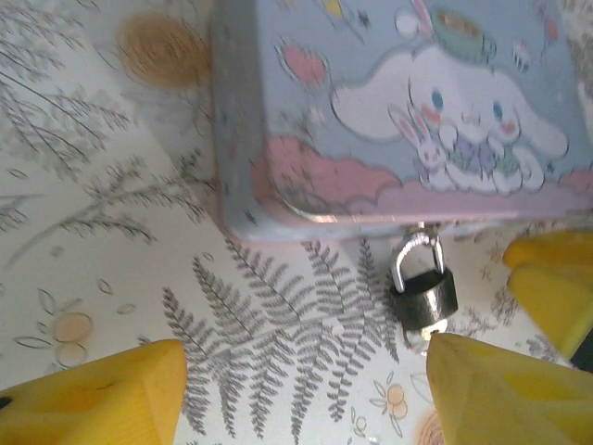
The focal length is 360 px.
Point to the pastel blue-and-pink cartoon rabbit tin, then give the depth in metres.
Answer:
[389, 139], 0.123 metres

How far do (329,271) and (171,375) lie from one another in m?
0.112

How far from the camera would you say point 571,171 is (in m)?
0.167

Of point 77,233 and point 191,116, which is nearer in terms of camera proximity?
point 77,233

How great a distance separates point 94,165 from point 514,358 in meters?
0.161

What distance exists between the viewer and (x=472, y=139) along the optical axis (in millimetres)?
141

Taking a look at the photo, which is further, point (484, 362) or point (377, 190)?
point (377, 190)

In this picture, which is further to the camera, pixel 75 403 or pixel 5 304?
pixel 5 304

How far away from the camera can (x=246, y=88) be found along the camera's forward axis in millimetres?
119

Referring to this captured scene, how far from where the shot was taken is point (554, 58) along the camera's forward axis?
178mm

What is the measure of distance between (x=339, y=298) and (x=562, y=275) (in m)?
0.098

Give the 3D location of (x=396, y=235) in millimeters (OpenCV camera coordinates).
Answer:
(54, 7, 204)

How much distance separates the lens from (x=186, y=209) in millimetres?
163

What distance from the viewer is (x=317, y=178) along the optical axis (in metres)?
0.108

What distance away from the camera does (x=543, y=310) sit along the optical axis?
0.507ft

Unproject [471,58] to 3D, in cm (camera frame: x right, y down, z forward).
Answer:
(7.2, -6.9, 15.1)

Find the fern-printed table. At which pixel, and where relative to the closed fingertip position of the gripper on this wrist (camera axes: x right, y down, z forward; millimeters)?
[111,231], offset (-80, -31, 55)

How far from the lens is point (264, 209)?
0.111 m

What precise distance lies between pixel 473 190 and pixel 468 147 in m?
0.017

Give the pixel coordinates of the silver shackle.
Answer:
(400, 266)
